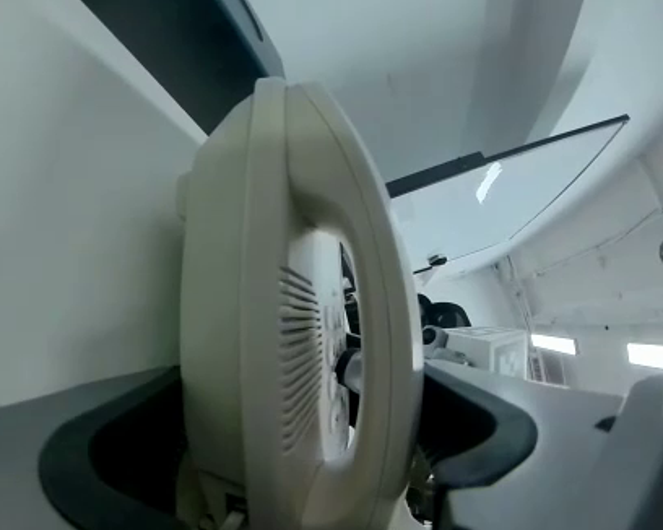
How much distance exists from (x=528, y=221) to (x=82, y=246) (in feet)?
5.175

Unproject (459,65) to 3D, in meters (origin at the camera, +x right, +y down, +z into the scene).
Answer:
(0.371, -0.542, 0.534)

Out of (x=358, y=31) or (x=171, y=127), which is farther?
(x=358, y=31)

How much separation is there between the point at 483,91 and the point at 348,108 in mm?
458

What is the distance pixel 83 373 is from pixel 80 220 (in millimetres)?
59

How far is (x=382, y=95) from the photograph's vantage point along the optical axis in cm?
60.1

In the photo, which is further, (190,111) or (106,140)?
(190,111)

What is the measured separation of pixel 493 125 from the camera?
31.65 inches

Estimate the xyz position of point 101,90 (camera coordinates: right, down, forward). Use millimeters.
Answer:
(-116, -90, 76)

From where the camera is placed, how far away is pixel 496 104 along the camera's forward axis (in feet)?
2.279

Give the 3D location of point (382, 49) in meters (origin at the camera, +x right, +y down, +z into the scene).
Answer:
(0.137, -0.509, 0.467)

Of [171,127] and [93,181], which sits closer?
[93,181]

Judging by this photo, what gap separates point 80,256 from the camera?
6.6cm

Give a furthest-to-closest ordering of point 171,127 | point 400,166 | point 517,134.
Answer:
point 400,166 → point 517,134 → point 171,127

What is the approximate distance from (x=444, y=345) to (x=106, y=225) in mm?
266

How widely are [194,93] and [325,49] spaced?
1.583 feet

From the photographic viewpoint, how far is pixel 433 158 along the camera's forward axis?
3.110ft

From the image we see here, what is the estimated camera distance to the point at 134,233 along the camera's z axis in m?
0.095

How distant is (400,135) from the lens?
781 millimetres

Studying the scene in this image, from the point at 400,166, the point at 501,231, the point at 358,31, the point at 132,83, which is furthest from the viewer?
the point at 501,231

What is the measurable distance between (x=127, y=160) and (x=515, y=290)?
4.896 m

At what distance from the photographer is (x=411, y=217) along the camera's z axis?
688mm

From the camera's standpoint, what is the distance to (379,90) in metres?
0.584
